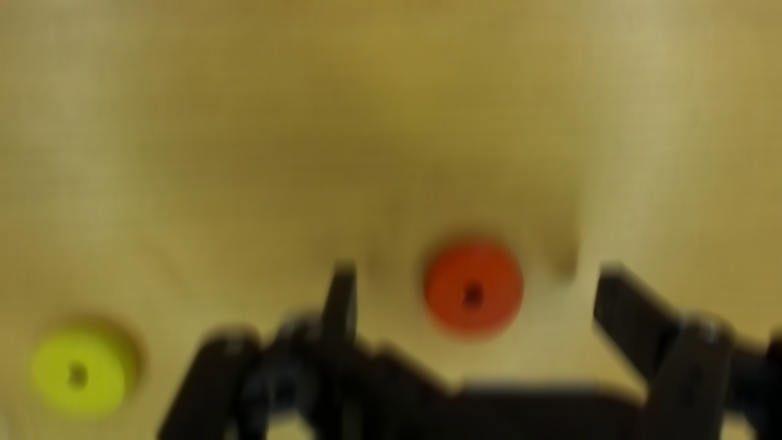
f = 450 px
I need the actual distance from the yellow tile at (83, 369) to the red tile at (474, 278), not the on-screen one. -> 15.5 centimetres
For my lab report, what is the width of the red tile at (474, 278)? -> 3.7 centimetres
